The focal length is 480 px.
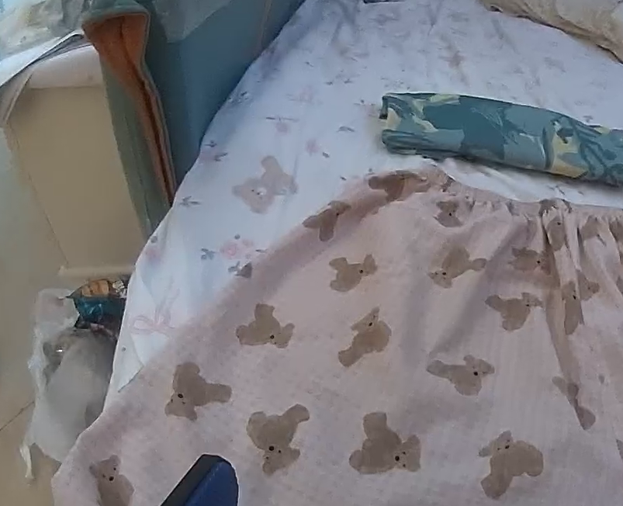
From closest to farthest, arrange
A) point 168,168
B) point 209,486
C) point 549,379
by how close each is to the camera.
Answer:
point 209,486 < point 549,379 < point 168,168

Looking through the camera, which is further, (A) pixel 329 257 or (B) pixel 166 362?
(A) pixel 329 257

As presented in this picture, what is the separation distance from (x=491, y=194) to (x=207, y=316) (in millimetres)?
299

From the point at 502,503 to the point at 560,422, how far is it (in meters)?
0.075

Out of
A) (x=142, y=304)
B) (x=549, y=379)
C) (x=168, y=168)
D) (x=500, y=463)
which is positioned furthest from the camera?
(x=168, y=168)

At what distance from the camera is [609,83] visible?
0.765m

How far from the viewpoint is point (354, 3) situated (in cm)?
109.2

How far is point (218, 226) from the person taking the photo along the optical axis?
0.430 metres

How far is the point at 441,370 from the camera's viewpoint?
31.3cm

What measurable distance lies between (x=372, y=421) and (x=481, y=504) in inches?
3.37

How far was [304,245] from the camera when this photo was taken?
1.339 feet

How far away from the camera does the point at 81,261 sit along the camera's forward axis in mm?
909

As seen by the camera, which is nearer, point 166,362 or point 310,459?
point 310,459

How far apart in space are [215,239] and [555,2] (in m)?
1.141

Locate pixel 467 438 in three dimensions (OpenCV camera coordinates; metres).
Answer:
(0.095, 0.116, 0.272)

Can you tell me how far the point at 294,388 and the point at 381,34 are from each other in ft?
2.645

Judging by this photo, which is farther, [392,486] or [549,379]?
[549,379]

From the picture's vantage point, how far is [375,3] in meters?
1.118

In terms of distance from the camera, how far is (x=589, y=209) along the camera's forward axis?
0.433 m

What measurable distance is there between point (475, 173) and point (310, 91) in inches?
10.04

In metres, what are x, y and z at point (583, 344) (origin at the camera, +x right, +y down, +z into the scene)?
(0.203, 0.066, 0.313)

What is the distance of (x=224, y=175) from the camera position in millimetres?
474

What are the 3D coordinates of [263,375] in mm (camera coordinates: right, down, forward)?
(-34, 81, 317)
